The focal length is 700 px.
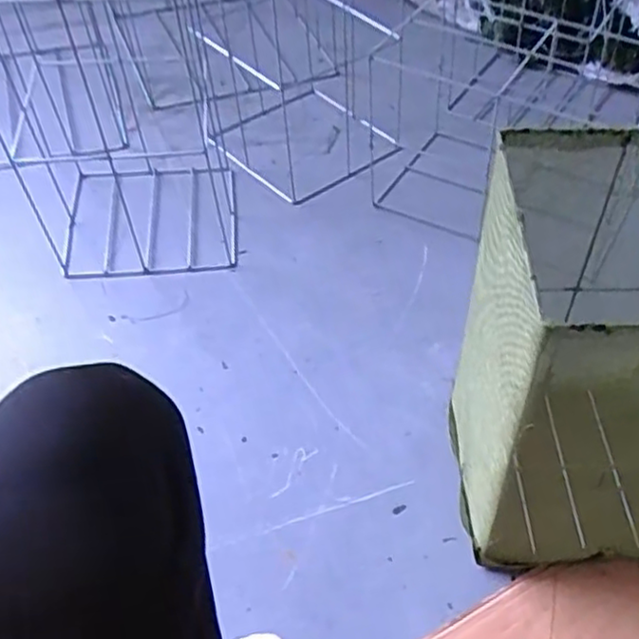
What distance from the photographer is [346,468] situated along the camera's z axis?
3.026 ft

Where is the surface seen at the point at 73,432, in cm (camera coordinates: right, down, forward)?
(-15.6, 7.5, 47.0)

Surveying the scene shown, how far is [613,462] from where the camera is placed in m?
0.646

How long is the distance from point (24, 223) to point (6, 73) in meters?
0.551

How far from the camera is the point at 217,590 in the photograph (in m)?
0.801

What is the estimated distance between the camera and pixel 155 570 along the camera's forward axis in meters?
0.480

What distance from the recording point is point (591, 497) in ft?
2.281

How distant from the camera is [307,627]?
76.8 centimetres

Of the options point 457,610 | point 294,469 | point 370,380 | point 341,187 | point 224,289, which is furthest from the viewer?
point 341,187

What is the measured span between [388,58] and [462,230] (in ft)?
1.029

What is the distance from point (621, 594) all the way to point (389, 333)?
0.511 m

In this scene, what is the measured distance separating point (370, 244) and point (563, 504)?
26.41 inches

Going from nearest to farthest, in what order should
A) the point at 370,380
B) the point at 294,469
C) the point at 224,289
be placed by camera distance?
1. the point at 294,469
2. the point at 370,380
3. the point at 224,289

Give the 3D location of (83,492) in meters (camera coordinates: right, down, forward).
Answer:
(-0.154, 0.116, 0.475)

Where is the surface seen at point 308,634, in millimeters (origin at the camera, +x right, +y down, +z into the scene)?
(-14, 360, 763)

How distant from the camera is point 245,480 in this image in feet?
2.981

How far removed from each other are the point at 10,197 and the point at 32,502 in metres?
0.909

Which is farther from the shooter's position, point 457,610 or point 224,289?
point 224,289

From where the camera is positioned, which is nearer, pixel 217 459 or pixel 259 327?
pixel 217 459

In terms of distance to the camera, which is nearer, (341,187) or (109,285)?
(109,285)

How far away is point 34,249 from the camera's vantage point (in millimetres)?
1214

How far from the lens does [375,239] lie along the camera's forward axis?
127.5 centimetres

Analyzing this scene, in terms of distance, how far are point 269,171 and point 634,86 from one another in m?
0.822
